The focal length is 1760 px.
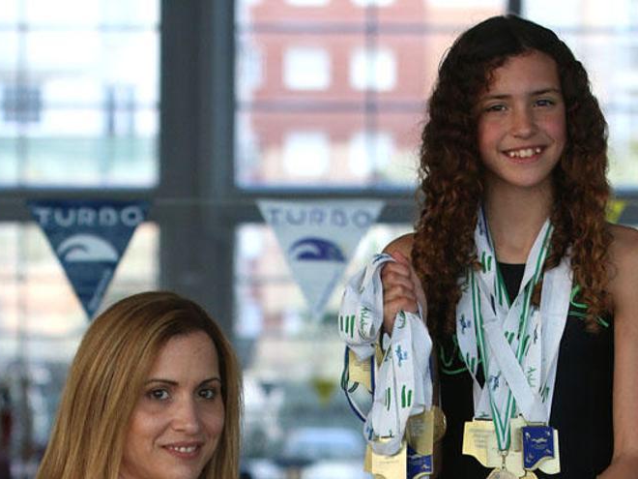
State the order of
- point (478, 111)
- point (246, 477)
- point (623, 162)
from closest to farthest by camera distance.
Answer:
1. point (478, 111)
2. point (246, 477)
3. point (623, 162)

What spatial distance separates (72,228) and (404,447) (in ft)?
15.8

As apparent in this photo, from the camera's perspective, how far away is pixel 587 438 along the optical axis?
326 centimetres

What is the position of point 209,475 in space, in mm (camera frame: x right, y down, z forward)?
(-186, 399, 2975)

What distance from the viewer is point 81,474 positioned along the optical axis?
2.78m

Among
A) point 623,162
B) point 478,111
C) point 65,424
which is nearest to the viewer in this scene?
point 65,424

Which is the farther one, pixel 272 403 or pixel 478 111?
pixel 272 403

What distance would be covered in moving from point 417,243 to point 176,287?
20.7 ft

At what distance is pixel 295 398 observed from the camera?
1035cm

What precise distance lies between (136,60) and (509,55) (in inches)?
266

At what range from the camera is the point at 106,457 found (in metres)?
2.77

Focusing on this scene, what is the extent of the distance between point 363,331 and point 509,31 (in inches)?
27.7

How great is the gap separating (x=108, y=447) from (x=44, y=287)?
758cm

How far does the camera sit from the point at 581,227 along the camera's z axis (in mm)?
3317

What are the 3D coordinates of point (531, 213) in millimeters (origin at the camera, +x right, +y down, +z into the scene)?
(408, -50, 3368)

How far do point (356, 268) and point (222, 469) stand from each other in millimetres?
7008

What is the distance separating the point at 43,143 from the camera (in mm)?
9962

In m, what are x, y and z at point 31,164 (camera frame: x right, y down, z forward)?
(-1.63, -0.42, 9.96)

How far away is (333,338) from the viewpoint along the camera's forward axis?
1030cm

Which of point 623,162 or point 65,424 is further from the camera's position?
point 623,162

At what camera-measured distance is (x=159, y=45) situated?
9.69m

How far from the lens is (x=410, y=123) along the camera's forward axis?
391 inches
